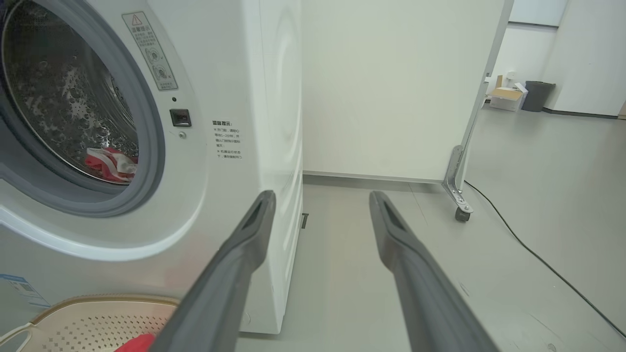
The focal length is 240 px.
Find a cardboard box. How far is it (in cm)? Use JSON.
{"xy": [507, 98], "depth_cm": 227.5}
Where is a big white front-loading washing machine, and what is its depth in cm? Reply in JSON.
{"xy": [150, 83], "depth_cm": 25.0}
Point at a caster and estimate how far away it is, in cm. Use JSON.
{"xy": [461, 215], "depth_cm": 81.0}
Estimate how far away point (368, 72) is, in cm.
74.6
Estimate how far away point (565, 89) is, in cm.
210.8
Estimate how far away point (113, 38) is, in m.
0.231
